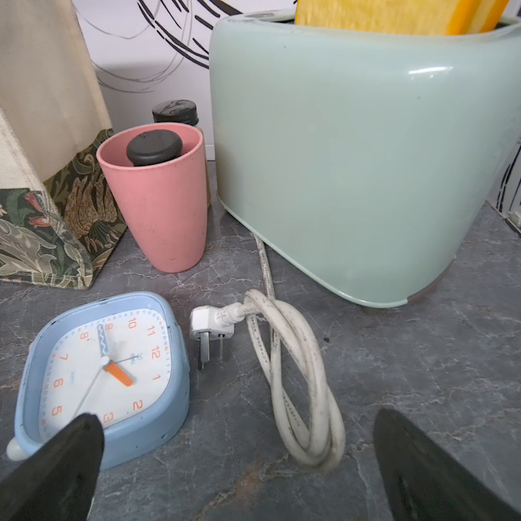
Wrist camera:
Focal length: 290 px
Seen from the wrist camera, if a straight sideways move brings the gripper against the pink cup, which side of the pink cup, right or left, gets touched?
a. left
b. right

b

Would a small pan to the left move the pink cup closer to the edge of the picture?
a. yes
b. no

b

